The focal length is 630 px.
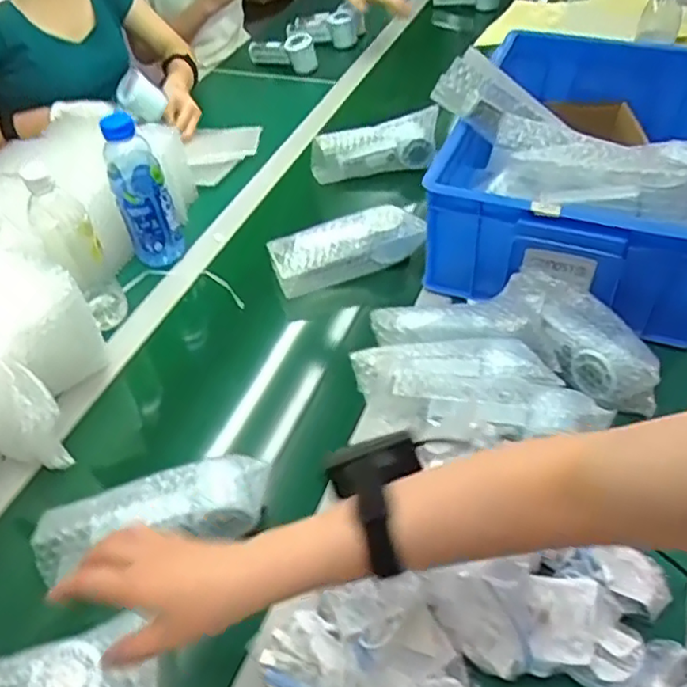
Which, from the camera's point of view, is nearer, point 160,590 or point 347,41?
point 160,590

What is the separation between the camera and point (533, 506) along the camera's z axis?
1.217 feet

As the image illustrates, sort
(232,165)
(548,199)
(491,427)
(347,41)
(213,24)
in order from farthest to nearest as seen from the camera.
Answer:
1. (213,24)
2. (347,41)
3. (232,165)
4. (548,199)
5. (491,427)

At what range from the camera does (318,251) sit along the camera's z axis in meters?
0.830

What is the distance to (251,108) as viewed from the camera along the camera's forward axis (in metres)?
1.429

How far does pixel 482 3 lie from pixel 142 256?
1043 mm

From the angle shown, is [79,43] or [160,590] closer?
[160,590]

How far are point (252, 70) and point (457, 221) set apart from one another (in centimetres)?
81.5

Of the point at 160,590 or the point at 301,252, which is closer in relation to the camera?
the point at 160,590

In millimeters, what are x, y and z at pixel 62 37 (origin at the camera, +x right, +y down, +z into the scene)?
(-486, -529, 1090)

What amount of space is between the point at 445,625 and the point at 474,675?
0.155 ft

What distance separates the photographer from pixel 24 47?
3.466 feet

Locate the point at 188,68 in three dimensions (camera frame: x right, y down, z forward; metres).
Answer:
(-0.280, -0.497, 1.139)

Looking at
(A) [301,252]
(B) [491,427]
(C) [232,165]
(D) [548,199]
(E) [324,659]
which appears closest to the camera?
(E) [324,659]

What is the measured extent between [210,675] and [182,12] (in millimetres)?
1356

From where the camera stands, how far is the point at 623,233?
2.152 ft

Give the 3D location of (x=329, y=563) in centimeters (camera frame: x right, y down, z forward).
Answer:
(-0.8, 13.4, 38.4)

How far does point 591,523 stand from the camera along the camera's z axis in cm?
35.5

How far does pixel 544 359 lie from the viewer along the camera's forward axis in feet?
2.260

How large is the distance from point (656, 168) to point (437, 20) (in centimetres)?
114.7

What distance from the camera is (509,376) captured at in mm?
649

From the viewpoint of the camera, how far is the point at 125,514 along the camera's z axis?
0.573m

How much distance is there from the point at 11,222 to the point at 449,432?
1.975 ft
